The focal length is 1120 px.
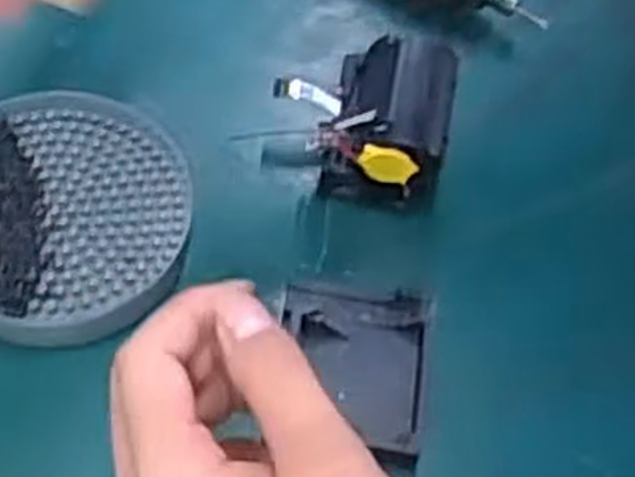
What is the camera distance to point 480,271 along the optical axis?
0.500m

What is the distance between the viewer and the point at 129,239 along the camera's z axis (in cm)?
46.6

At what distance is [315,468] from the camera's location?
311 mm

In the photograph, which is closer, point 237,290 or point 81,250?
point 237,290

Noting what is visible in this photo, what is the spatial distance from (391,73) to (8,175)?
6.72 inches

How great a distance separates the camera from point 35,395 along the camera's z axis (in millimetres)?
436

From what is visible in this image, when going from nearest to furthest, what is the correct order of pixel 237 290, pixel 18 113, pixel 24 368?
pixel 237 290 → pixel 24 368 → pixel 18 113

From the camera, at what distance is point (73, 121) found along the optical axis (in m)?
0.491

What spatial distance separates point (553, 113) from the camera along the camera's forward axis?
21.41 inches

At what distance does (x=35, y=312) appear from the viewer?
43.9 centimetres

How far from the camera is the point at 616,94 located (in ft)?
1.824

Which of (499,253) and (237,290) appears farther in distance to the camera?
(499,253)

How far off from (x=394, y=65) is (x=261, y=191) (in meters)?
0.081

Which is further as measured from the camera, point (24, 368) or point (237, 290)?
point (24, 368)

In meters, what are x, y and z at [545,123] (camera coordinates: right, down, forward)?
(0.109, -0.055, 0.540)

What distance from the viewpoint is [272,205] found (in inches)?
19.48

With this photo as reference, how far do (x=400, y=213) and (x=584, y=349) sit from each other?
100 mm

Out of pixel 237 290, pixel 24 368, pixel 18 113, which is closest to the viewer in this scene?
pixel 237 290

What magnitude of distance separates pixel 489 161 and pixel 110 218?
0.178m

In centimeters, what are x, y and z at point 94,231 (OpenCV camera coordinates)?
(-9.4, -0.3, 46.5)

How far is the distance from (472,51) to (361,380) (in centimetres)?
19.2

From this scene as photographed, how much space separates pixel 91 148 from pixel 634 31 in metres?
0.285

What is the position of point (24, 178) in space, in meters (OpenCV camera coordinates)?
(-0.126, -0.025, 0.472)
